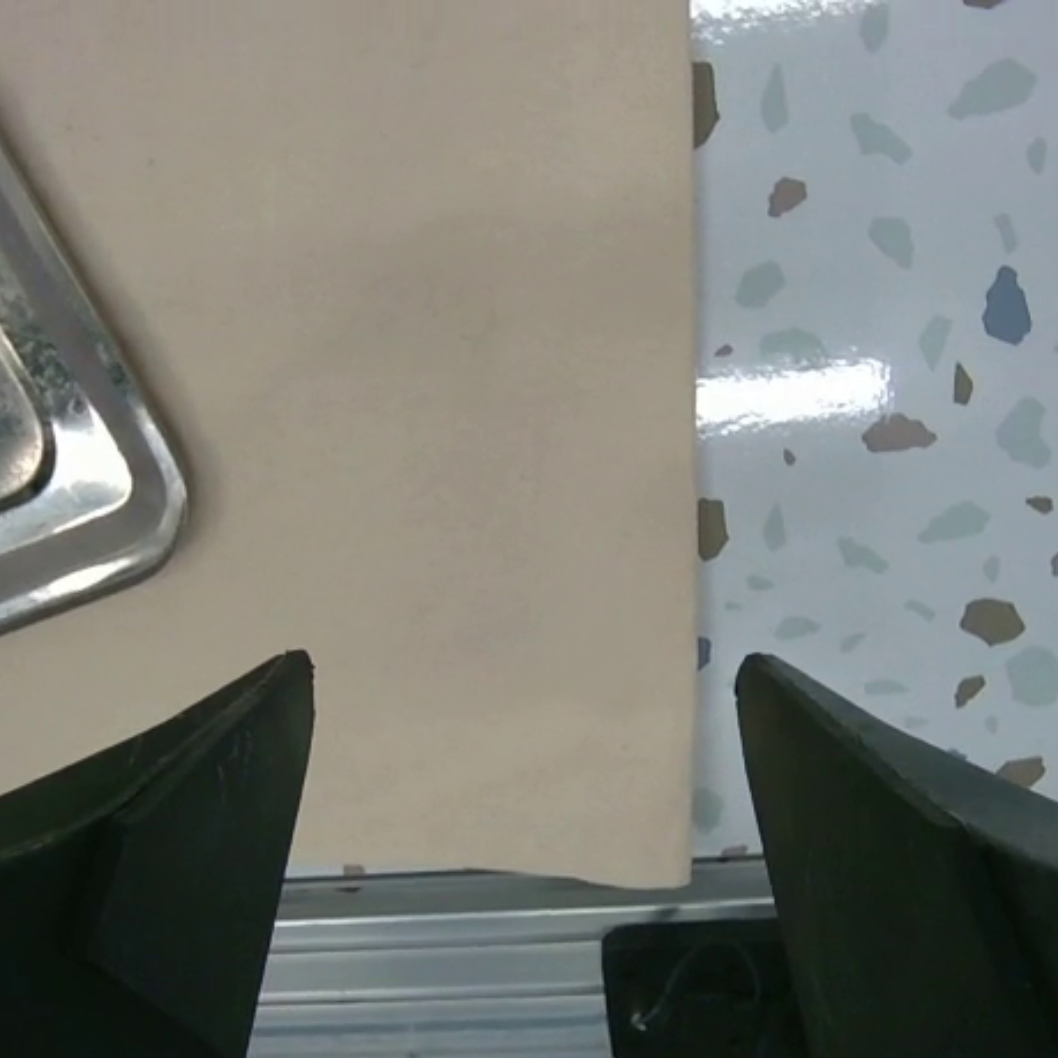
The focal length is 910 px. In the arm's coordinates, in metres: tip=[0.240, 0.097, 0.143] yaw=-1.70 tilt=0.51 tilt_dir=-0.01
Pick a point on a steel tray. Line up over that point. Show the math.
Steel tray: pixel (146, 473)
Where the gripper would land: (559, 464)
Offset right in the image ≈ -0.126 m
Offset up in the image ≈ -0.002 m
Image right, in the arm's axes = (cos(yaw), sin(yaw)) = (cos(-1.70), sin(-1.70)) = (-0.129, -0.992)
Image up, in the arm's axes = (-sin(yaw), cos(yaw)) = (0.992, -0.129)
Move = offset right × image right + offset up × image up = -0.126 × (-0.129, -0.992) + (-0.002) × (0.992, -0.129) = (0.014, 0.125) m
Target = tip + move = (0.240, 0.097) + (0.014, 0.125) = (0.254, 0.222) m
Length of the move = √(0.014² + 0.125²) = 0.126 m
Already lined up (within 0.02 m)? 0.126 ≥ 0.02, so no
